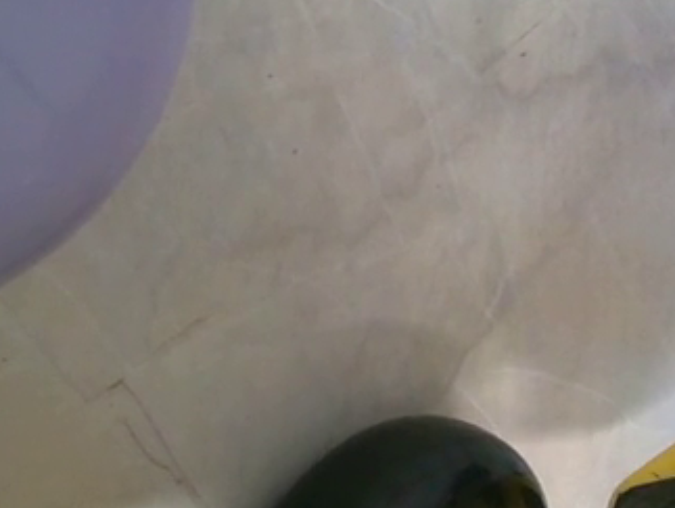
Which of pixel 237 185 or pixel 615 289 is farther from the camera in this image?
pixel 615 289

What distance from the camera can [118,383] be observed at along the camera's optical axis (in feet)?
0.261

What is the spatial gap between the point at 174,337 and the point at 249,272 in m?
0.011

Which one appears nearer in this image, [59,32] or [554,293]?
[59,32]

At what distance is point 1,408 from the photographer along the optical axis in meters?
0.072

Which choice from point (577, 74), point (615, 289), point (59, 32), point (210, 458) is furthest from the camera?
point (615, 289)

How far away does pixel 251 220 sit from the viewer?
0.087 meters

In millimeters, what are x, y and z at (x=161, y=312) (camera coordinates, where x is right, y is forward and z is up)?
(-17, 81, -6)

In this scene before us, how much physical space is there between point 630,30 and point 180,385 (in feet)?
0.299

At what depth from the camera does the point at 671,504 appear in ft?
0.387

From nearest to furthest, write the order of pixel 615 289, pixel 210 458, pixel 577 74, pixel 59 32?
pixel 59 32 < pixel 210 458 < pixel 577 74 < pixel 615 289

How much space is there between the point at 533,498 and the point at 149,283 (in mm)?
60

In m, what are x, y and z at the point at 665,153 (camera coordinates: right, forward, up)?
(0.059, 0.149, 0.018)

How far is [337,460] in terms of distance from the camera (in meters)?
0.095

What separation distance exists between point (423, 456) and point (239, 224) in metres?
0.035

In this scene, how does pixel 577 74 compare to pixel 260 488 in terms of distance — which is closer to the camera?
pixel 260 488

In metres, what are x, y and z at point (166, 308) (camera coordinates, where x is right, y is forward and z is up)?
(-0.017, 0.082, -0.005)

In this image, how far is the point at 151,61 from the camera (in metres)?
0.074

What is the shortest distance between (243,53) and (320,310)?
0.032 metres

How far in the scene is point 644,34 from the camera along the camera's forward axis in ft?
0.439

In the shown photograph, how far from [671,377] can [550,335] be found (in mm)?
58

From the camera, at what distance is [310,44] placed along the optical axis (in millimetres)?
86

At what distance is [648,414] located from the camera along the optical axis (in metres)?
0.175
